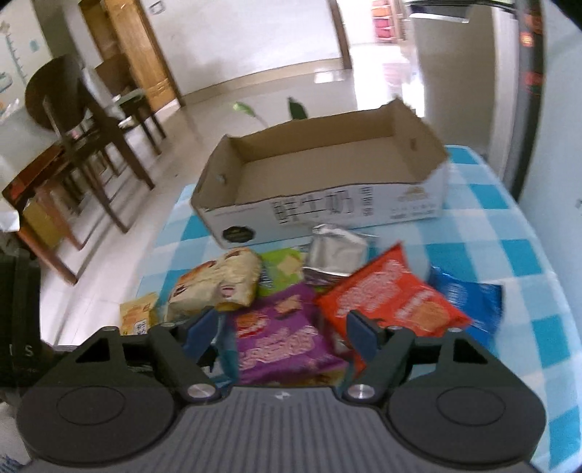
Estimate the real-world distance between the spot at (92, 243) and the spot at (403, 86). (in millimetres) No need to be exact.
2061
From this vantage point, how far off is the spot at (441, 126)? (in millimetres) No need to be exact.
563
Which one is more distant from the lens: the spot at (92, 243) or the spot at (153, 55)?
spot at (153, 55)
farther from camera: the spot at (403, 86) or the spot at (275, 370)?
spot at (403, 86)
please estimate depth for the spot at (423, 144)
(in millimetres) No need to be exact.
283
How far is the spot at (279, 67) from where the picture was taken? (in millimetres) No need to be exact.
2068
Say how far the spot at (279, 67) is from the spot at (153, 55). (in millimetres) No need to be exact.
1870
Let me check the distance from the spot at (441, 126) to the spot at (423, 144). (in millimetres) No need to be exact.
414
